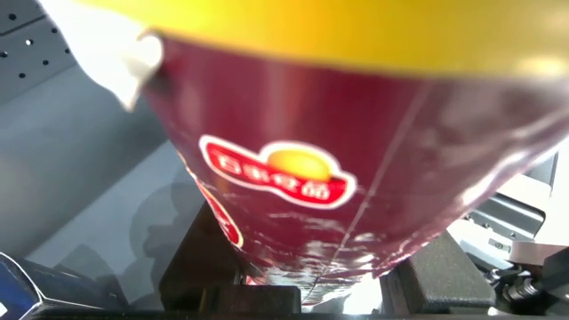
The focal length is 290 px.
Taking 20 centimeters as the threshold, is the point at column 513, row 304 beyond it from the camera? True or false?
True.
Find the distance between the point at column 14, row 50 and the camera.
About 27.0 centimeters.
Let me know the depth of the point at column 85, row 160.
About 25.3 centimeters.
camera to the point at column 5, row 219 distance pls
About 21.7 centimeters.
